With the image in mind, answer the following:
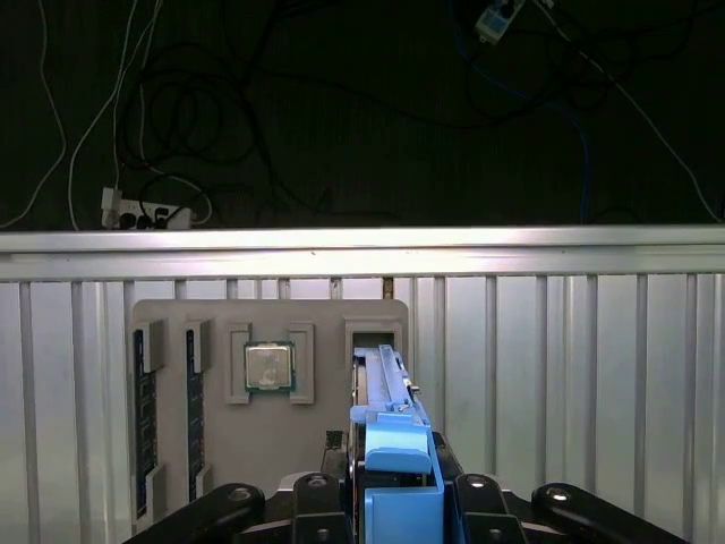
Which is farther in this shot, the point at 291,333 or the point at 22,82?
the point at 22,82

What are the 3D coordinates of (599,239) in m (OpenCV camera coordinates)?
(0.184, -0.030, 0.345)

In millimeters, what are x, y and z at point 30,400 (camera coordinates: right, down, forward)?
(-258, 95, 344)

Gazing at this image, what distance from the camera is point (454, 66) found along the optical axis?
1.16 meters

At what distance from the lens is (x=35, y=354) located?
1.125 ft

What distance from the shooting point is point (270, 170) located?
1.17m

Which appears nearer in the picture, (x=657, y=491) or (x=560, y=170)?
(x=657, y=491)

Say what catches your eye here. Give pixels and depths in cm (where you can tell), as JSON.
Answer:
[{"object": "grey tray", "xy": [318, 435]}, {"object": "ribbed metal table", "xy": [566, 387], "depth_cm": 35.1}, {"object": "processor chip", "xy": [270, 367], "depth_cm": 32.5}, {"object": "disk", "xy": [384, 387]}]

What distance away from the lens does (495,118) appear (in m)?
1.17

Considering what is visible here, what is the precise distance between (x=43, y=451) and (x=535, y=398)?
387 millimetres

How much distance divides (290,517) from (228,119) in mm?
1207

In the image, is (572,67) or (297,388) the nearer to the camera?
(297,388)

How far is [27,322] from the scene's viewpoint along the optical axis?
34.2 cm

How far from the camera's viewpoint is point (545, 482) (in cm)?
35.3

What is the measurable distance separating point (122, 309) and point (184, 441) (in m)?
0.11

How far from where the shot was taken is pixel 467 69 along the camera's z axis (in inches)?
45.65

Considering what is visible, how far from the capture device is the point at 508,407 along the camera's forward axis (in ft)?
1.15
